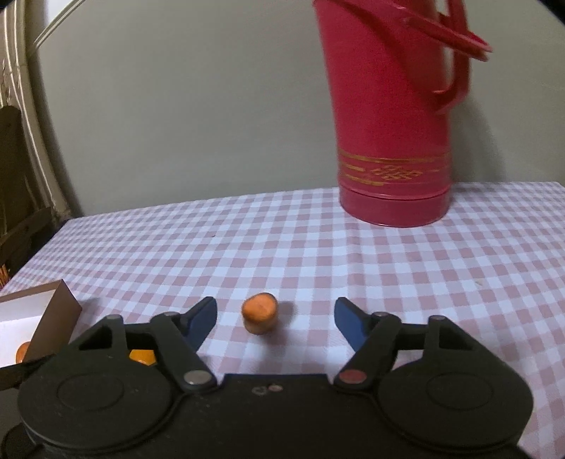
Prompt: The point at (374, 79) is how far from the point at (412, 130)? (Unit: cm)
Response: 6.1 centimeters

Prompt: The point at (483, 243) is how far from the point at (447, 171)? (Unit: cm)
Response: 9.1 centimeters

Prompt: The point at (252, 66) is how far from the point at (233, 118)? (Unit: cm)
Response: 9.2 centimeters

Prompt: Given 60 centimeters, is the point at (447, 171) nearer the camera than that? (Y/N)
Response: Y

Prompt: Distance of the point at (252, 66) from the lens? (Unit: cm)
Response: 33.8 centimeters

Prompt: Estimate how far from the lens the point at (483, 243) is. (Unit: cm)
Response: 21.6 centimeters

